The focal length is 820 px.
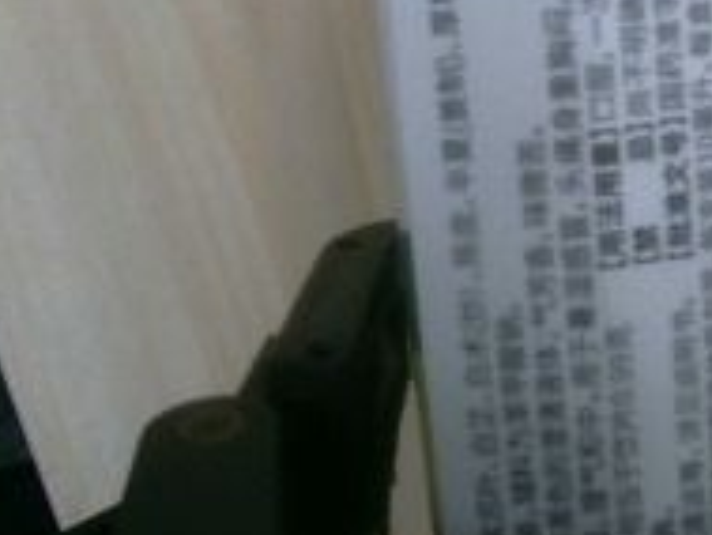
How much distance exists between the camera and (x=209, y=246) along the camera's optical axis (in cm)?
15.6

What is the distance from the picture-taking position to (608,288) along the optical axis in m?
0.075

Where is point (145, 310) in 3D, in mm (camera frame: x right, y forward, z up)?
(-38, 159, -8)

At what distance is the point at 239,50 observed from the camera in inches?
5.81

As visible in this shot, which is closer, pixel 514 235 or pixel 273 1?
pixel 514 235

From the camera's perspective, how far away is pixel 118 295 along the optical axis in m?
0.159

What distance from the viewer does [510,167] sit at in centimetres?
6.6

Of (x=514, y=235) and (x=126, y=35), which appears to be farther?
(x=126, y=35)

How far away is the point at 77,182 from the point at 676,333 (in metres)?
0.114

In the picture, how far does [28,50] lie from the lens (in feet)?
0.490

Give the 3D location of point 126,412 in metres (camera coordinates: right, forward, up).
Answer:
(-0.042, 0.164, -0.027)

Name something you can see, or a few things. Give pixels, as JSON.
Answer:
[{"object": "white box", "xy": [566, 62]}]

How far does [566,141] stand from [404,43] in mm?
17

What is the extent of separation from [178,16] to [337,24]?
27mm

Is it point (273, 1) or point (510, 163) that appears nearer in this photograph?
point (510, 163)

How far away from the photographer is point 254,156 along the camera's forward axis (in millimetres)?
152

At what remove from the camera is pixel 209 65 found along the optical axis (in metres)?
0.148

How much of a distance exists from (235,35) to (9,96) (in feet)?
0.133
